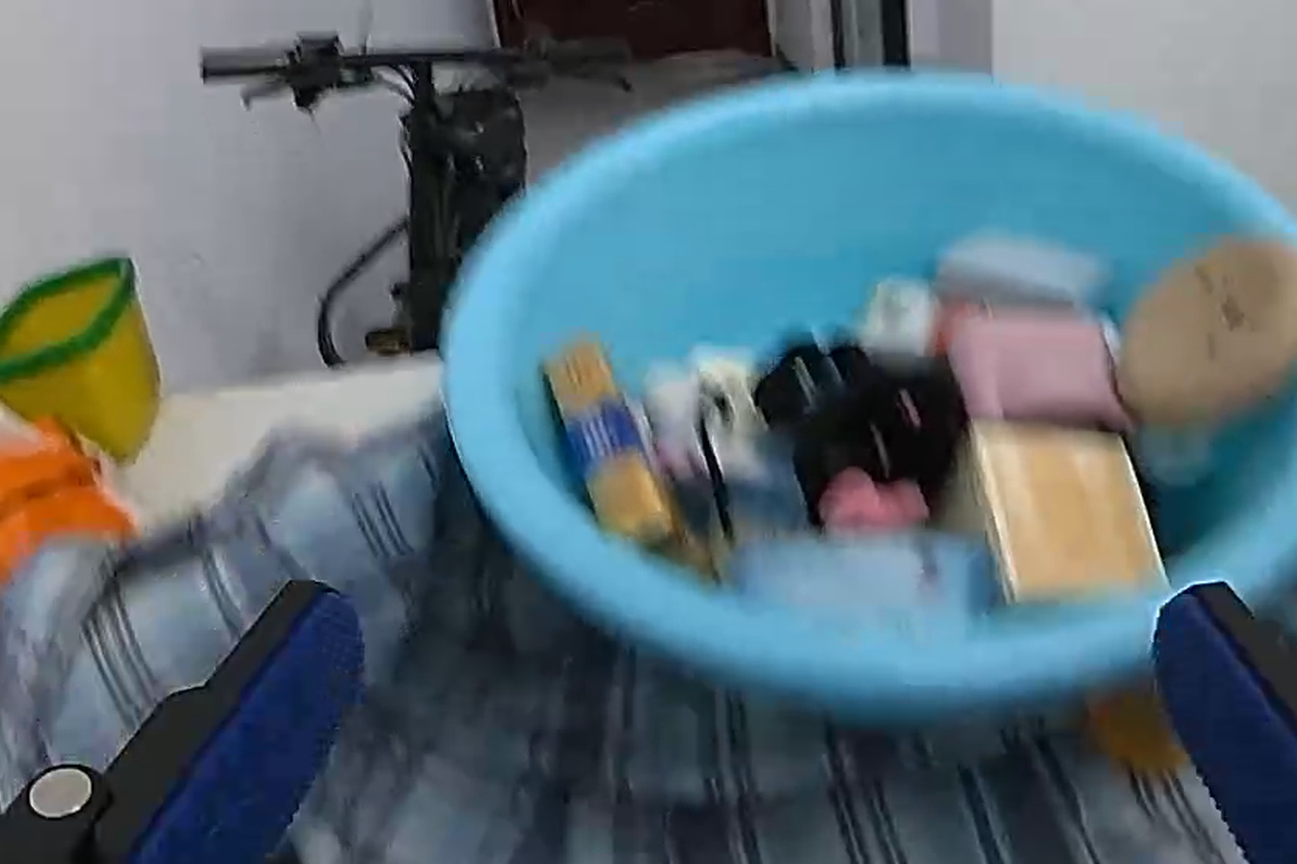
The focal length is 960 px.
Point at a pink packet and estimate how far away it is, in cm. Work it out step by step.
Pixel: (1035, 360)
Edges: (948, 360), (1112, 373)
Span in the image = sqrt((1112 - 948)**2 + (373 - 360)**2) = 165 px
True span ~ 5.9 cm
Depth = focal length * true span / span in the image = 960 * 5.9 / 165 = 34.3 cm
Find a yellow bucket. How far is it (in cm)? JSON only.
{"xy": [81, 352], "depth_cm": 42.5}
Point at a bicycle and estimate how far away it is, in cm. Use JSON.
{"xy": [438, 135], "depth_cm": 98.2}
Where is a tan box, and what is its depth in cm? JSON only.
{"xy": [1074, 523], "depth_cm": 27.1}
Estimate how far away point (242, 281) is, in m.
1.312
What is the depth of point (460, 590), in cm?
34.3
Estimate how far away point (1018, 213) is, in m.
0.417
